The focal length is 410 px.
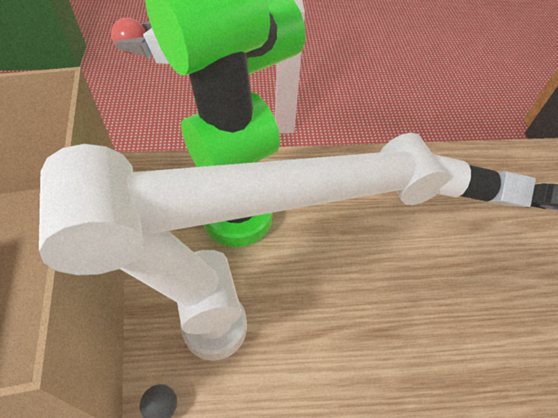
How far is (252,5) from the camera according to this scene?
0.389 m

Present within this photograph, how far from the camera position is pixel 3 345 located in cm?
53.3

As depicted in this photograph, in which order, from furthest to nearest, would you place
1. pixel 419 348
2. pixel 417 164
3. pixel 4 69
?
pixel 4 69 → pixel 419 348 → pixel 417 164

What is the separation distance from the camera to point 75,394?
0.367 meters

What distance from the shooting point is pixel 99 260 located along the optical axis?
28.9 centimetres

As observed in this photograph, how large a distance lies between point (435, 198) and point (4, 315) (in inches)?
26.80

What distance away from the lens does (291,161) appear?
401mm

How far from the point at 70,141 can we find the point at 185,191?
0.714ft

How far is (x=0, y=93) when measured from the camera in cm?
53.2

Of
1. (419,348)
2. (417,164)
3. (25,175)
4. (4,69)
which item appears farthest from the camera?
(4,69)

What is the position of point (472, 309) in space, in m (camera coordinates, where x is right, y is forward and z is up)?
(0.278, 0.587, -0.145)

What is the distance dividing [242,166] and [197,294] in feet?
0.454

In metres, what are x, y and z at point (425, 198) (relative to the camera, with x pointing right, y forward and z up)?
(0.195, 0.542, 0.014)

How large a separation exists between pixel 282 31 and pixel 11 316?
52.8 centimetres

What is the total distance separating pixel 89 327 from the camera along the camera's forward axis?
42.7 cm

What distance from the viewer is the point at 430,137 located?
6.441 feet

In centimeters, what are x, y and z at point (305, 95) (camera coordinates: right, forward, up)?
(13.5, 211.3, 58.6)

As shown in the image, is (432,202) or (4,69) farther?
(4,69)

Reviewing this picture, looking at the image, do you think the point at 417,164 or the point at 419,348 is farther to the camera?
the point at 419,348

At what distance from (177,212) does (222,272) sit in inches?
5.95

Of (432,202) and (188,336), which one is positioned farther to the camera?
(432,202)

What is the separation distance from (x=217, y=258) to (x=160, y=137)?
157.0 centimetres

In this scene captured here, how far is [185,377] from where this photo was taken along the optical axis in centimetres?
52.0
